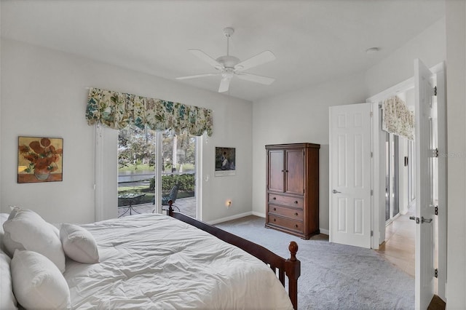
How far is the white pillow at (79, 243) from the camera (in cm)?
161.3
